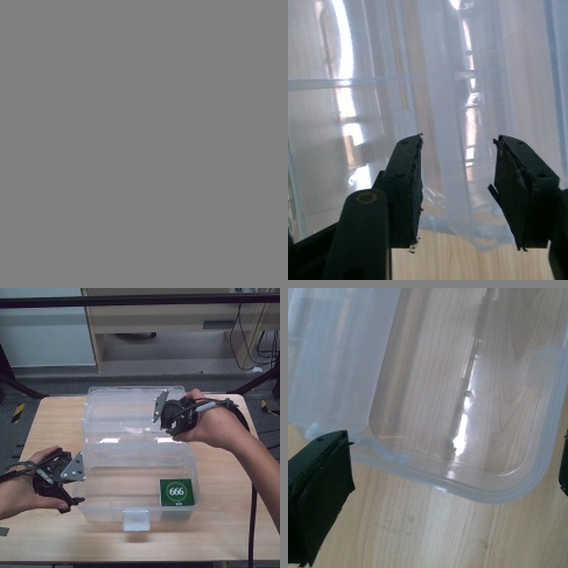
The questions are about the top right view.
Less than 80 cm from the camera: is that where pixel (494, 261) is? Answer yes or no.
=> yes
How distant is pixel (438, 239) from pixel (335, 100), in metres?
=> around 0.219 m
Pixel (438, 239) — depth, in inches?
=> around 13.4 in
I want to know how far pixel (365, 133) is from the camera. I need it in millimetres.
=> around 296 mm
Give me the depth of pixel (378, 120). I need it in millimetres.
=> around 302 mm
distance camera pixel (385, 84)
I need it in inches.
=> around 11.9 in
